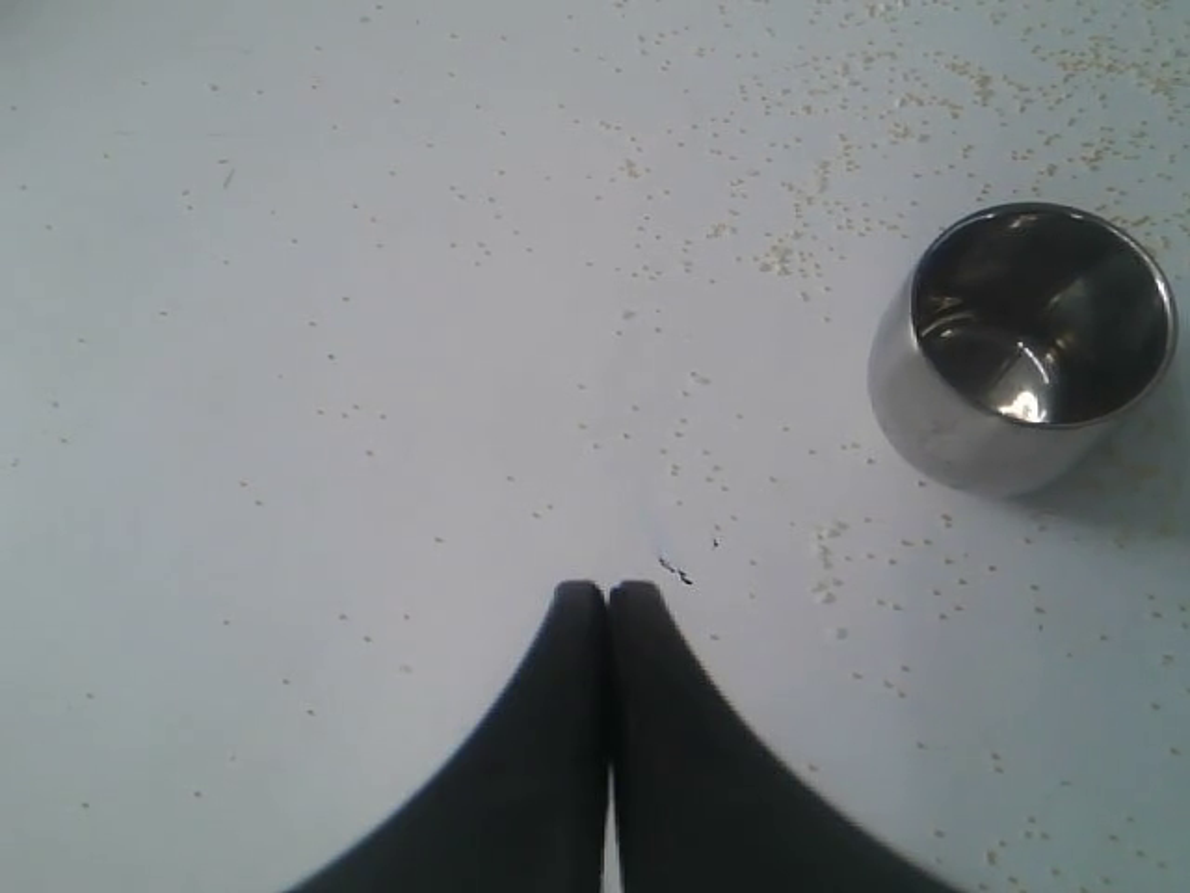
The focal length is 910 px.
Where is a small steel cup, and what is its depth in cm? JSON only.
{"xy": [1027, 333], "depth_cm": 30.3}
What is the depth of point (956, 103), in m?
0.359
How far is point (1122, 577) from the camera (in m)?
0.293
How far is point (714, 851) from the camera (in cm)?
6.3
